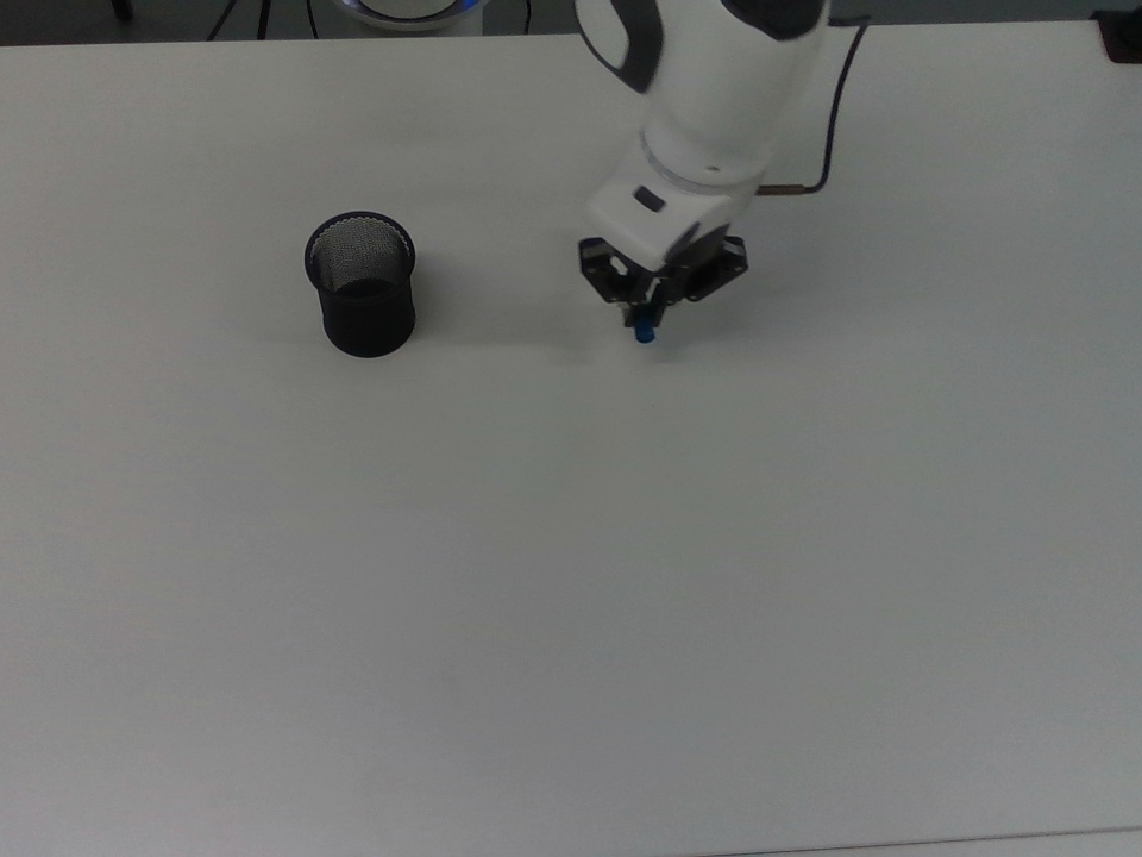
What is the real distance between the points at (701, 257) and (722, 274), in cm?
6.9
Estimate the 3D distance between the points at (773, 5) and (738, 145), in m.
0.09
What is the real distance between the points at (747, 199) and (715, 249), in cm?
6.5
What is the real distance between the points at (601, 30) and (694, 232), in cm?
14.0
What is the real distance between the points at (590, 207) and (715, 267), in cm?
17.7
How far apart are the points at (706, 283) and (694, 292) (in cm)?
1.3
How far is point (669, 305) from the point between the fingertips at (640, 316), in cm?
3.3
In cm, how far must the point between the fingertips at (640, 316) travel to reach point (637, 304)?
3.9
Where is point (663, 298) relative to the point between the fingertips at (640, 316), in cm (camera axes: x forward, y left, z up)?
-4.3, -1.2, 1.0
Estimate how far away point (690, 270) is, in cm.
80.3
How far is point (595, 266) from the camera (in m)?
0.81
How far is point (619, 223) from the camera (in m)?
0.68
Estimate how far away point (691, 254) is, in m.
0.75
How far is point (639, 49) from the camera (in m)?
0.64
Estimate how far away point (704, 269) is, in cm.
83.9
